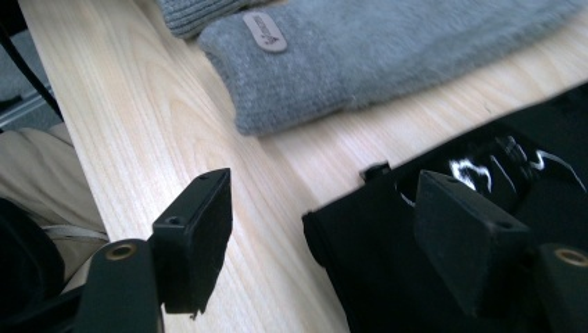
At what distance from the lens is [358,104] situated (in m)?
0.168

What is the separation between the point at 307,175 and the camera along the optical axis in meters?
0.165

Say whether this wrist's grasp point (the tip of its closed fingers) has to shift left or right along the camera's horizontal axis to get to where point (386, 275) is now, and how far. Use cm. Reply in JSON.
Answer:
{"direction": "right", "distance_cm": 3.0}

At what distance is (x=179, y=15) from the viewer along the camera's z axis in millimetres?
193

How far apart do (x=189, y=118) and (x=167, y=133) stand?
0.017 meters

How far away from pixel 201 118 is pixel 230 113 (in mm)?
19

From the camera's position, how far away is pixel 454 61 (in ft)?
0.560

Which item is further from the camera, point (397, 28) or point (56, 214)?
point (56, 214)

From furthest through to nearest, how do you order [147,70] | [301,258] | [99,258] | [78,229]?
[78,229] → [147,70] → [301,258] → [99,258]

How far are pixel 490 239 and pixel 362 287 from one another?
0.229 feet

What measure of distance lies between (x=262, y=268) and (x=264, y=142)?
0.071m

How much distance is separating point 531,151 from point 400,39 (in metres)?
0.087

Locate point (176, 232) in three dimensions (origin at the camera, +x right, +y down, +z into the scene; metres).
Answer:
(-0.024, 0.013, 0.062)

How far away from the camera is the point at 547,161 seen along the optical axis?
0.454 ft

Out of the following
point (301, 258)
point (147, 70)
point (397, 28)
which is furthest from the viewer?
point (147, 70)

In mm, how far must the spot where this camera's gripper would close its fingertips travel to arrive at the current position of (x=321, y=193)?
48

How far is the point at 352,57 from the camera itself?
163mm

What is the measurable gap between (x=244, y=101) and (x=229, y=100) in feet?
0.145

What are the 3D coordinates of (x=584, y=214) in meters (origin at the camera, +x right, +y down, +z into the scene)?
(0.121, 0.019, 0.124)

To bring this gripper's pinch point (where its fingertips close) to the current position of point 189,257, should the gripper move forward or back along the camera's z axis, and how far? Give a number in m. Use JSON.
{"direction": "back", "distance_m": 0.048}

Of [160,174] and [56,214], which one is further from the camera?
[56,214]

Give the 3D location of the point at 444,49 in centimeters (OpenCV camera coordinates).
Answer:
(8.6, -6.7, 17.0)

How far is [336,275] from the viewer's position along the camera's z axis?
129mm

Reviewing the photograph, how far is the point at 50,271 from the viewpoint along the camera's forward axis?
26.8 centimetres

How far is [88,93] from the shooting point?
21.2 cm

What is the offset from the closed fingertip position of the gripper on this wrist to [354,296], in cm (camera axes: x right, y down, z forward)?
(1.6, 4.5, 1.2)

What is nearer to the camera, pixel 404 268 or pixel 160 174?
pixel 404 268
